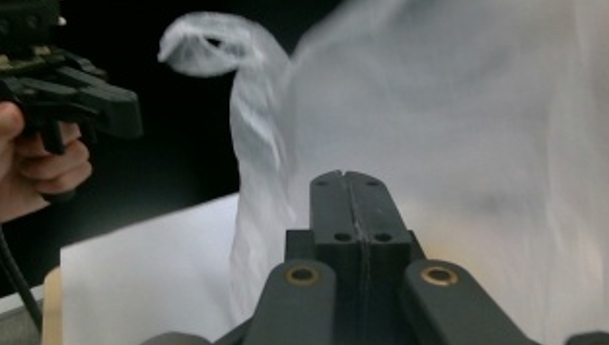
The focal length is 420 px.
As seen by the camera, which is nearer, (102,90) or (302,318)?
(302,318)

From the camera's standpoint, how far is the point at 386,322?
0.079 metres

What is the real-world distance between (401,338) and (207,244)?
1.519 ft

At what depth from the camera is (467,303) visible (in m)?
0.062

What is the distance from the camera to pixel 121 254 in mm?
514

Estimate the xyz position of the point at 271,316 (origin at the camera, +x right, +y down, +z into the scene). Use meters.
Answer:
(-0.005, 0.021, 0.061)

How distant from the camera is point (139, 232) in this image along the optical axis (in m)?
0.553

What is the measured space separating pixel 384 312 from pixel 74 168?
1.051ft

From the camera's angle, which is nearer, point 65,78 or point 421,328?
point 421,328

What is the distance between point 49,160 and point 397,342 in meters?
0.318

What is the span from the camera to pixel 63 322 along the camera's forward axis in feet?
1.367

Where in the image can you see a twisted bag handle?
(220,43)

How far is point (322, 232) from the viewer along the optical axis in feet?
0.275

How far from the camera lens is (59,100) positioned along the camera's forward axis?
0.855 feet

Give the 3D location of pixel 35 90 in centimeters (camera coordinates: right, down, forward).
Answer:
(-16.7, -5.1, 26.4)

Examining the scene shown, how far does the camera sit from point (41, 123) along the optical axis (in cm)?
27.0

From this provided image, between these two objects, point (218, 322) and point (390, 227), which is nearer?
point (390, 227)

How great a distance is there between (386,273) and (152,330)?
37.8cm
